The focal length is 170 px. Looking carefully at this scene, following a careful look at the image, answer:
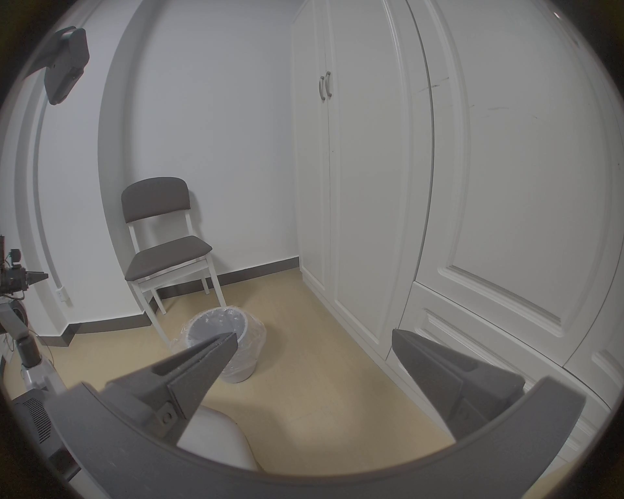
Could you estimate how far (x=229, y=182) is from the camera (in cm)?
96.8

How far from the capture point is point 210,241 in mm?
1035

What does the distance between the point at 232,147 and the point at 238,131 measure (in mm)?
110

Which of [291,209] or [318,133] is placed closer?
[318,133]

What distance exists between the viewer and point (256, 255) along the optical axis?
1.222 meters

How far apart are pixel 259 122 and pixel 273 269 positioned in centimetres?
106.1

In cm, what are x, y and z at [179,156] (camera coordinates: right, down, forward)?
(-79.5, -55.9, 77.1)

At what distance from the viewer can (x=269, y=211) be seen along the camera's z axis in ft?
3.796

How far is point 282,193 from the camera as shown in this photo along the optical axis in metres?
1.154

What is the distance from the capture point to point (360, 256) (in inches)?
22.04

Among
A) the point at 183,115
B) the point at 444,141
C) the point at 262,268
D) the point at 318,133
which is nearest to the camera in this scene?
the point at 444,141

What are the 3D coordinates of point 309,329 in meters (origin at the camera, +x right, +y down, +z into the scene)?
(-0.012, 0.402, 0.806)

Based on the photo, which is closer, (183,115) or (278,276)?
(183,115)

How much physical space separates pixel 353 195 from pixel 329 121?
305 millimetres

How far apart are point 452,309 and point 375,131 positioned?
0.475 m

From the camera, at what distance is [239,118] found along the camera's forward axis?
33.44 inches

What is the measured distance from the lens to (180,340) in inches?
18.08

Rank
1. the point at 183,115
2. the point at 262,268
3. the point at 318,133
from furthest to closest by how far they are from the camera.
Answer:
the point at 262,268 > the point at 183,115 > the point at 318,133

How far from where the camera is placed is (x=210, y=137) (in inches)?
32.17

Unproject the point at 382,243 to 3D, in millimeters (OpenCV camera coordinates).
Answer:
(201, -18, 457)

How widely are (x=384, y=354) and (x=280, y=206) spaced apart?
3.509 feet

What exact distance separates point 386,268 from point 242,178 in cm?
99.4

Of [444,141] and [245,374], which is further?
[245,374]
